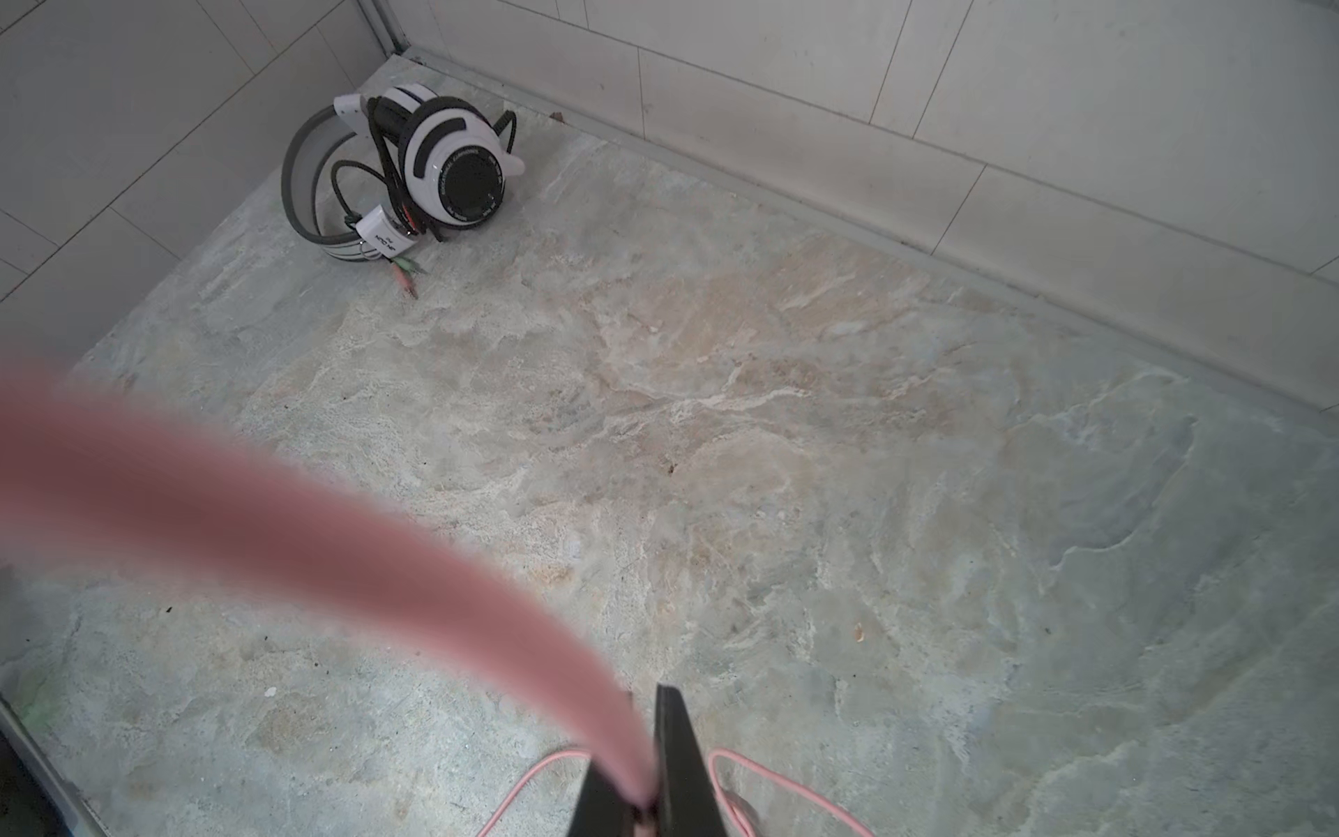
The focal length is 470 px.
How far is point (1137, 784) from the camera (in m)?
0.292
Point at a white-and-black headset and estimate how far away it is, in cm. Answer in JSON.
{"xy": [448, 167], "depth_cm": 42.1}
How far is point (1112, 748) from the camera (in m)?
0.299
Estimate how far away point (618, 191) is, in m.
0.496
